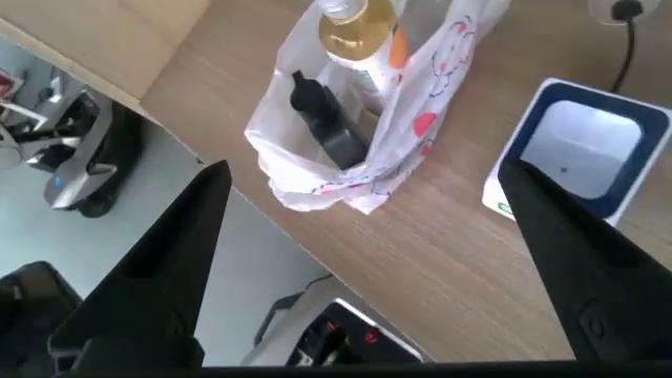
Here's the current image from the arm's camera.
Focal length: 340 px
lens-to-point at (x=77, y=219) distance - 1.724 meters.
true distance the point at (x=77, y=219) to the point at (x=631, y=39) - 2.139 meters.
estimated depth of the point at (x=250, y=101) - 0.523 meters.
the point at (x=433, y=353) range from camera - 0.322 meters.
distance from camera to the point at (x=135, y=27) - 0.566 meters.
